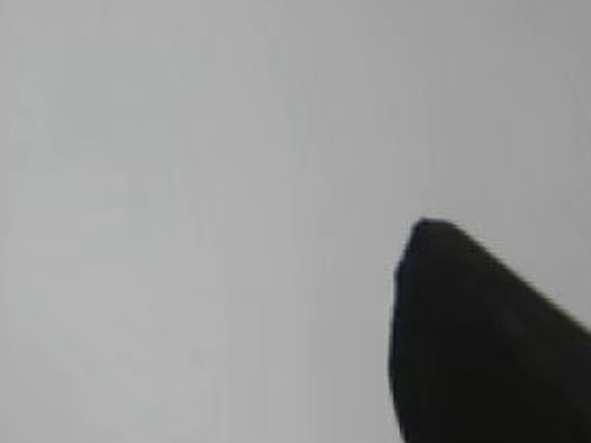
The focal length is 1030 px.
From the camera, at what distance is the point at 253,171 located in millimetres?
387

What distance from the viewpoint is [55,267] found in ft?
1.195

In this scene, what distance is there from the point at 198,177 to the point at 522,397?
29.9cm

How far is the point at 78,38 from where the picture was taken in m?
0.412

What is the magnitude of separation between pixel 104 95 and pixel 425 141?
12.5cm

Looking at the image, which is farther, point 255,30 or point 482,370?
point 255,30

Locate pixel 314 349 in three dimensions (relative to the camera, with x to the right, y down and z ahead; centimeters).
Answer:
(0.6, 4.2, 35.6)

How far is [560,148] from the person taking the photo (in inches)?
15.69

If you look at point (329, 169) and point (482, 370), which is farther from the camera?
point (329, 169)

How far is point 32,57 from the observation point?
408 mm

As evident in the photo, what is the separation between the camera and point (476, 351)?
101 mm

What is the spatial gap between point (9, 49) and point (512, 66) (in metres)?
0.201

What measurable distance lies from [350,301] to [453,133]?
81 mm

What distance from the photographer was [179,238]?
0.372 meters

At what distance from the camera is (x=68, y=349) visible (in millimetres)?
350

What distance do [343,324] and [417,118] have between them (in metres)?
0.090

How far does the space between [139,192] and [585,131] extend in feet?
0.549

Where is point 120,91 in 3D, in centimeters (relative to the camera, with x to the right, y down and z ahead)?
(-6.8, -5.1, 40.1)

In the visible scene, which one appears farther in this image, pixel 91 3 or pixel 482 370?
pixel 91 3

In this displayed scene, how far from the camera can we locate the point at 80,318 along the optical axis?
356 mm

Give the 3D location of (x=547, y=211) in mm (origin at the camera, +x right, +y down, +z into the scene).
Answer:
(88, -5, 386)
